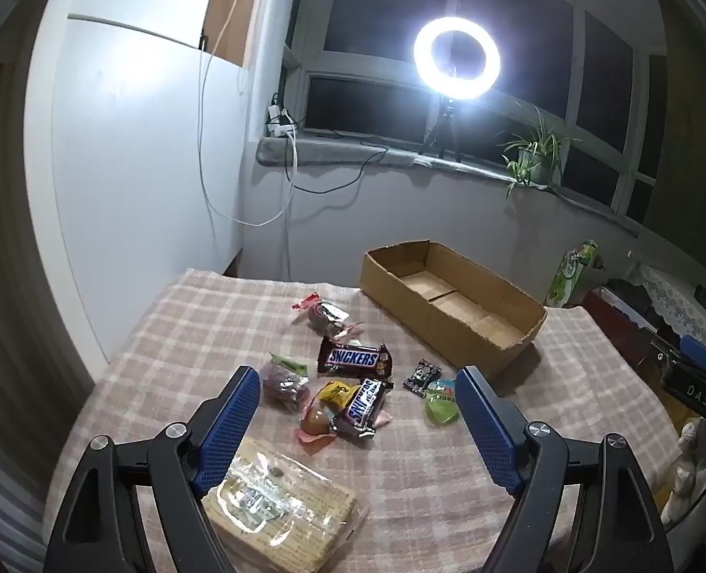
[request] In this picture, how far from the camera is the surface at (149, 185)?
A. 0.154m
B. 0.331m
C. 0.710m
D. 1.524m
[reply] B
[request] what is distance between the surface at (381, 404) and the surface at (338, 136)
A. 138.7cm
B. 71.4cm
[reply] A
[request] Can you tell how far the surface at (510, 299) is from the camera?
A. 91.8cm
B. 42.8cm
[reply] B
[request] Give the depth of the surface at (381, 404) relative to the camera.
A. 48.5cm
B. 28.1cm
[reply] B
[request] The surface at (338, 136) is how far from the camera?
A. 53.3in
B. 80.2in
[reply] A
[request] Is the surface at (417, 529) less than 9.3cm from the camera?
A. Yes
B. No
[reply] B
